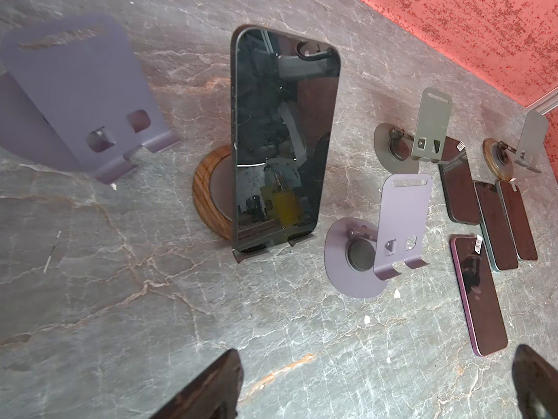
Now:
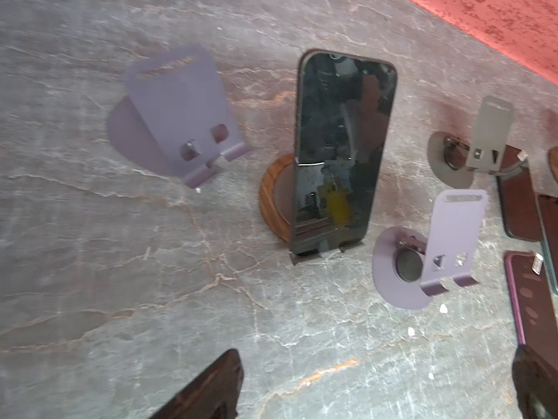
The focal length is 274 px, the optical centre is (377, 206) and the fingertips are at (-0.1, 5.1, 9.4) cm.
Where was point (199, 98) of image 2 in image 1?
[108, 78]
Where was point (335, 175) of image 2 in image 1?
[280, 175]
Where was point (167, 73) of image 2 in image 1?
[61, 48]
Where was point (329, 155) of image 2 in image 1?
[271, 153]
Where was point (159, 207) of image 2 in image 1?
[61, 209]
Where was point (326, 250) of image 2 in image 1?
[274, 245]
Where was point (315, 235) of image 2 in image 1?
[260, 237]
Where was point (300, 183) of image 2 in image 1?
[240, 187]
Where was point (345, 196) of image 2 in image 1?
[292, 194]
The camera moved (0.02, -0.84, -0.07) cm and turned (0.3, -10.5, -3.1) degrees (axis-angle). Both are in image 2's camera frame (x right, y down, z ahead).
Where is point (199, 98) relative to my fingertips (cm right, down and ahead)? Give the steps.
Same point in image 1: (108, 78)
Lens distortion: small
With the camera's turn undone = (108, 78) rotated by (-0.3, 10.5, 3.1) degrees = (199, 86)
Shift in y = 86 - 98 = -12 px
Pixels from centre = 86 - 206 = -120 px
Depth = (focal length · move down - pixels from centre · move ahead) / shift = (274 · (-0.84) - (-120) · (-0.07)) / (-12) = (-230.16 - 8.4) / (-12) = -238.56 / (-12) = 19.9 cm
Right of the camera ≈ -13.0 cm
Down from the camera ≈ -7.3 cm
From the fingertips = (right, down, depth) - fingertips = (-13.0, -7.3, 19.9) - (-0.1, 5.1, 9.4) = (-12.9, -12.4, 10.5) cm
If I closed now, would that point be between the fingertips? no
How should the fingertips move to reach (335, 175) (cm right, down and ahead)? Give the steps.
Same point in image 1: (280, 175)
Lens distortion: small
With the camera's turn undone = (280, 175) rotated by (-0.3, 10.5, 3.1) degrees = (335, 174)
Shift in y = 174 - 175 = -1 px, too small to triangulate
Estimated depth ≈ 20.6 cm
Right of the camera = (x - centre x) · depth / focal length = (335 - 377) · 20.6 / 274 = -3.2 cm
Down from the camera = (y - centre y) · depth / focal length = (175 - 206) · 20.6 / 274 = -2.3 cm
From the fingertips = (right, down, depth) - fingertips = (-3.2, -2.3, 20.6) - (-0.1, 5.1, 9.4) = (-3.1, -7.4, 11.2) cm
If I closed now, would that point be between the fingertips? no
